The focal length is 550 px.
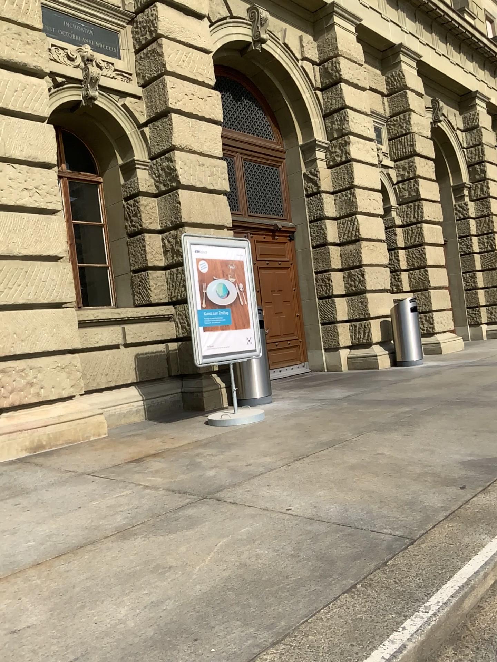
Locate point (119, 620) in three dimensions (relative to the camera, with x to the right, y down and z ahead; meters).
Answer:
(-0.46, 1.07, 1.99)

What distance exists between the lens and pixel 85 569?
2.46 metres

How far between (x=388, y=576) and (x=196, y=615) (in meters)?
0.73

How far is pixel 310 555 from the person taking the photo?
2.34 m

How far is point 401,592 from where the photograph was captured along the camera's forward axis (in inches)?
77.4

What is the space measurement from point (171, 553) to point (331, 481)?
1.20 m

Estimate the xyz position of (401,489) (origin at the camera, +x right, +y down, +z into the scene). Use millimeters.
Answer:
(862, 925, 3094)

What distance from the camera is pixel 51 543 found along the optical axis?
2.81 m

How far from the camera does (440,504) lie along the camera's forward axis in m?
2.79

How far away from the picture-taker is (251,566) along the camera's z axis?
231 centimetres

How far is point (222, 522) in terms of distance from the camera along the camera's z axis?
284cm

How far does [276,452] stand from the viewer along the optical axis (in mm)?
4172

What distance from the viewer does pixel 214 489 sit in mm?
3406

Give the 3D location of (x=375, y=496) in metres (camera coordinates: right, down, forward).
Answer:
(0.70, 0.94, 3.02)
